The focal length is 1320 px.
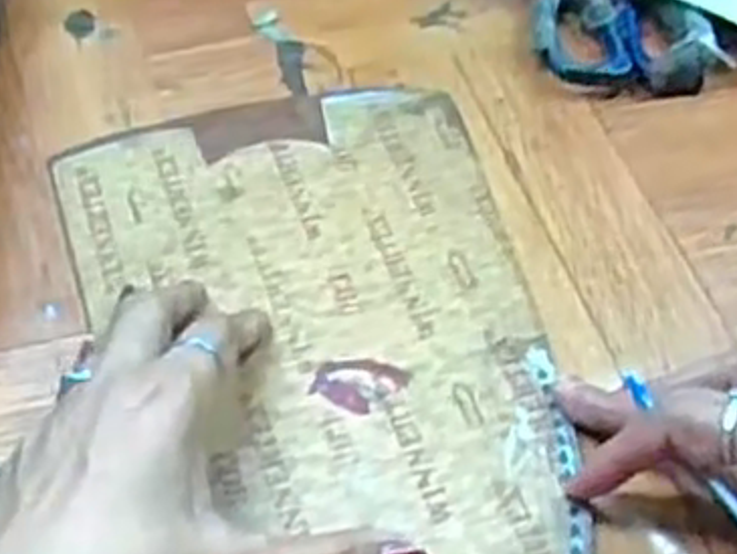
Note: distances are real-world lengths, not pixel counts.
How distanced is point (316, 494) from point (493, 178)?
166mm

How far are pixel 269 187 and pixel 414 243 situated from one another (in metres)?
0.066

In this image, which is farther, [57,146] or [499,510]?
[57,146]

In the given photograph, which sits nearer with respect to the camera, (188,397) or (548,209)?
(188,397)

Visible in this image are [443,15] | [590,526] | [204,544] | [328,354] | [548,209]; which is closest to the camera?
[204,544]

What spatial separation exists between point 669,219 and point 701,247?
0.73 inches

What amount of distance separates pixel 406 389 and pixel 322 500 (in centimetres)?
5.2

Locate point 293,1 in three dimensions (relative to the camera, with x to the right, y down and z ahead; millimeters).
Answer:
(-35, -131, 621)

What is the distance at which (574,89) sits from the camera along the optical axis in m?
0.583

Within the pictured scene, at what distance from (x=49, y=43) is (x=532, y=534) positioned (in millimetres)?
318

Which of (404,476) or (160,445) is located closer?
(160,445)

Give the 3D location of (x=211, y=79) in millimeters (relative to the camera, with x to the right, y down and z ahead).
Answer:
(-70, -87, 585)

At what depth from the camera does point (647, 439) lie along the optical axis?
409 mm

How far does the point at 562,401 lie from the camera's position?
46.0 cm

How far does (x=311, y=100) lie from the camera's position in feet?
1.867

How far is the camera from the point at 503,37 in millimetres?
609

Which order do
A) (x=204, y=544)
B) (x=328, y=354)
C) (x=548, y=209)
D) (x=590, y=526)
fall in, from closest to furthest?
(x=204, y=544), (x=590, y=526), (x=328, y=354), (x=548, y=209)

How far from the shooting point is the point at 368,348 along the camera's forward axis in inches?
18.87

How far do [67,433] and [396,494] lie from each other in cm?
11.1

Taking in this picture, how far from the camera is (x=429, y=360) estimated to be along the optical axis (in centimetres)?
47.4

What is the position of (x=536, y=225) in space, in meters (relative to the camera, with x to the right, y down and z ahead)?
(0.067, -0.021, 0.523)

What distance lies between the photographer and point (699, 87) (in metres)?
0.573

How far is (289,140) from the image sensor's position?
1.811 feet
